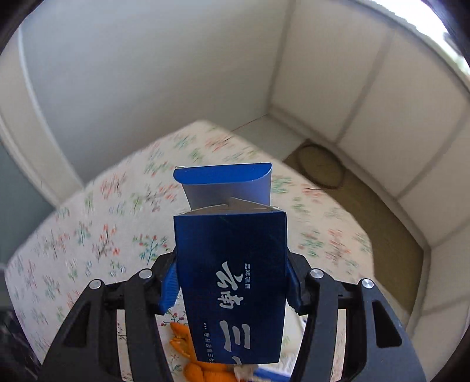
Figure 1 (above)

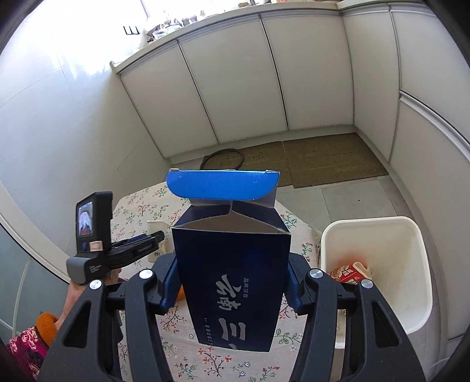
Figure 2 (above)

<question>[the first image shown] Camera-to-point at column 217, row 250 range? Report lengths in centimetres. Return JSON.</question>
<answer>{"result_cm": 8.8}</answer>
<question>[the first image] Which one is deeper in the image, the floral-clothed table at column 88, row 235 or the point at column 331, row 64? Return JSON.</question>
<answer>{"result": "point at column 331, row 64"}</answer>
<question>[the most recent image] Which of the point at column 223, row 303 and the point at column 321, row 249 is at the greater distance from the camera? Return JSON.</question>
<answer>{"result": "point at column 321, row 249"}</answer>
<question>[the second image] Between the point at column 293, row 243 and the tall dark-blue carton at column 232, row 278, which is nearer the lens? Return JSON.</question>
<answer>{"result": "tall dark-blue carton at column 232, row 278"}</answer>
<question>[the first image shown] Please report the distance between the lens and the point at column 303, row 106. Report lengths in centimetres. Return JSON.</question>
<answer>{"result_cm": 71.7}</answer>
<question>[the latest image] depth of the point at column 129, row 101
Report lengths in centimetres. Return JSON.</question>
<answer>{"result_cm": 82.3}</answer>
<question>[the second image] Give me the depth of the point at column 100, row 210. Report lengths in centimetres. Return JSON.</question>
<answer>{"result_cm": 18.2}</answer>
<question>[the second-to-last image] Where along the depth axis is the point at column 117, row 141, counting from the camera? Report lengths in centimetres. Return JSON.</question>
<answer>{"result_cm": 41.5}</answer>
